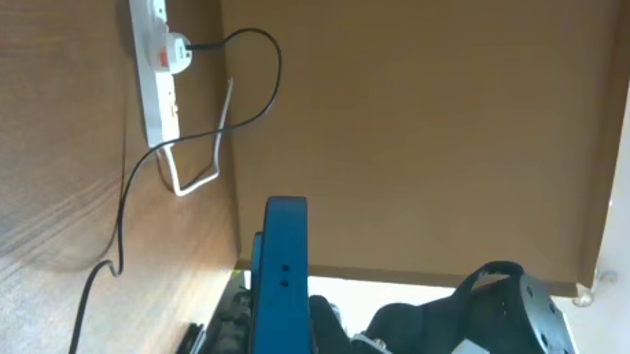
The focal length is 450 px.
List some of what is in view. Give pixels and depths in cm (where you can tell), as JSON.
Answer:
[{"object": "phone", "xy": [283, 288]}, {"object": "socket", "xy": [158, 77], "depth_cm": 56.4}, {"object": "thin black cable", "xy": [120, 220]}]

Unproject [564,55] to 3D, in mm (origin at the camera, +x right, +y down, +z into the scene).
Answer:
(473, -231, 861)

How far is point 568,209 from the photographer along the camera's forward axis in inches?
37.75

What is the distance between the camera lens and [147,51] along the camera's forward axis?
1.794 ft

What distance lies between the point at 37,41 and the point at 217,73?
1.723 feet

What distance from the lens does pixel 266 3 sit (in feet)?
2.928

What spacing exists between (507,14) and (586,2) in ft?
0.451

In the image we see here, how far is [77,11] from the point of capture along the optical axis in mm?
430

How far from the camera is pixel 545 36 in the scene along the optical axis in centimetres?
85.4

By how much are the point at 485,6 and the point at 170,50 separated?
24.16 inches

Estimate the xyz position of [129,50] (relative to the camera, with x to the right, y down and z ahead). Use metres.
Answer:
(-0.230, -0.158, 0.535)

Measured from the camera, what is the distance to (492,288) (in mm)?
265

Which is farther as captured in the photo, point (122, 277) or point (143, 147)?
point (143, 147)

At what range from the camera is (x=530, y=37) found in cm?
85.8

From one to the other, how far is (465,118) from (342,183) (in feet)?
0.953

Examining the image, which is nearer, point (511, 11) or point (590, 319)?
point (511, 11)

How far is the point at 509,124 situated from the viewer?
91.4cm

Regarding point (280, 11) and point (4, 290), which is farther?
point (280, 11)
